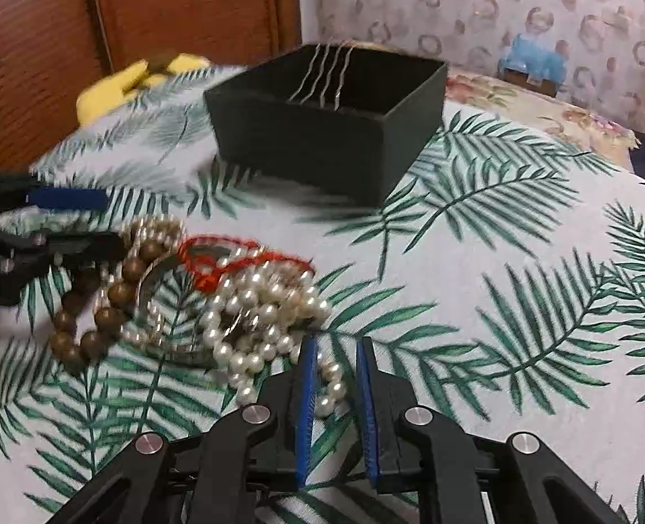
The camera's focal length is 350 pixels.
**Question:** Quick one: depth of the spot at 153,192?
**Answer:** 225 millimetres.

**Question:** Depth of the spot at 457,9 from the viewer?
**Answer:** 1470 millimetres.

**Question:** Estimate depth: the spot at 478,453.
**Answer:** 66 millimetres.

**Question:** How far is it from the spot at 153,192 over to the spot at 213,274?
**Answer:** 133 millimetres.

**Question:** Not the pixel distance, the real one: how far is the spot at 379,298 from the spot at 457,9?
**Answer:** 2079 millimetres.

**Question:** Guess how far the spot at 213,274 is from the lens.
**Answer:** 132 millimetres.

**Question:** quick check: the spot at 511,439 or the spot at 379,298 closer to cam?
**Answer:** The spot at 511,439.

